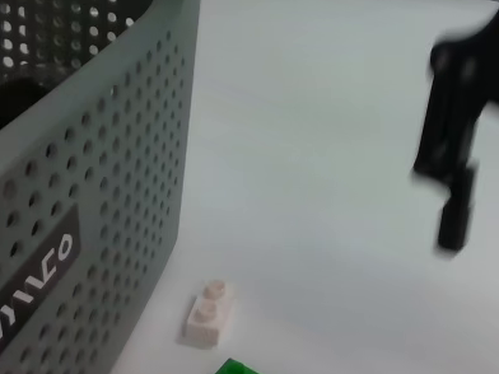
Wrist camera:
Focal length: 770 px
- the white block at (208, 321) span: 0.032 meters
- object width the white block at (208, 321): 0.017 meters
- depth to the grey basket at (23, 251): 0.216 meters
